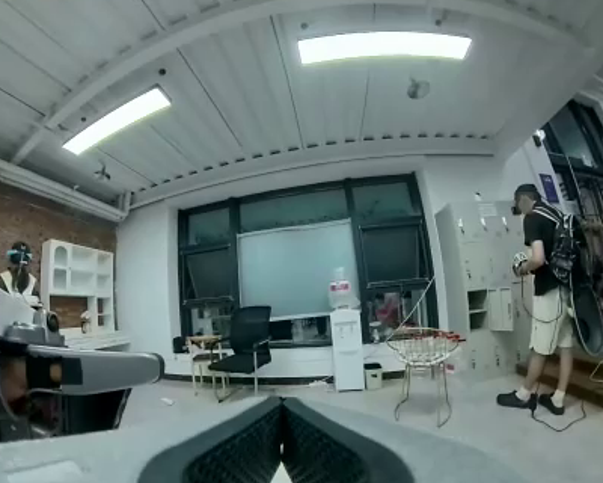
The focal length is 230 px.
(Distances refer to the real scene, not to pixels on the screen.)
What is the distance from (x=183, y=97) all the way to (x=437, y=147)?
3.001 metres

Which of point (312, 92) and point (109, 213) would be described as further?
point (109, 213)

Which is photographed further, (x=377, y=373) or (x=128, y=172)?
(x=128, y=172)

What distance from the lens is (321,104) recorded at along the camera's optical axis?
2294 millimetres

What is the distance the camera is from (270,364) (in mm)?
2482

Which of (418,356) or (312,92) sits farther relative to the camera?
(312,92)

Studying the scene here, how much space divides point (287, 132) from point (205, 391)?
3189mm

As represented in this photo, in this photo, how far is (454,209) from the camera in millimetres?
2195

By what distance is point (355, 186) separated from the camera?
127.73 inches

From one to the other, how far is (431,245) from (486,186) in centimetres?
113.7

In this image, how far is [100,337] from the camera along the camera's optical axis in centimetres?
205.5

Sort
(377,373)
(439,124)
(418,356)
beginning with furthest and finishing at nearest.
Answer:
1. (439,124)
2. (377,373)
3. (418,356)

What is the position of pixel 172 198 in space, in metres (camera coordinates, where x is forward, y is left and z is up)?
(3.177, 1.908, 0.699)

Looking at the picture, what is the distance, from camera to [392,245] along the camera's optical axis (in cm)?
295.8

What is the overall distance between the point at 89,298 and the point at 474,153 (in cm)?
564.2

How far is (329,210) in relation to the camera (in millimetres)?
3235

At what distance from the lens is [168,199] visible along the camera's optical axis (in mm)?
3202

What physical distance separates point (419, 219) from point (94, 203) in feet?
14.628

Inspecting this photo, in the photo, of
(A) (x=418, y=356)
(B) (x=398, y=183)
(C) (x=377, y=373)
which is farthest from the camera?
(B) (x=398, y=183)

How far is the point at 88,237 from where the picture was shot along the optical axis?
2.658 meters

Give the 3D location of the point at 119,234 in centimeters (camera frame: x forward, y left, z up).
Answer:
(322.3, 301.3, 22.7)

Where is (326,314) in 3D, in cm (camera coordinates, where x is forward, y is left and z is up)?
(283.6, -32.9, -93.3)

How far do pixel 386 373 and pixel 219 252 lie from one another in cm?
274.9
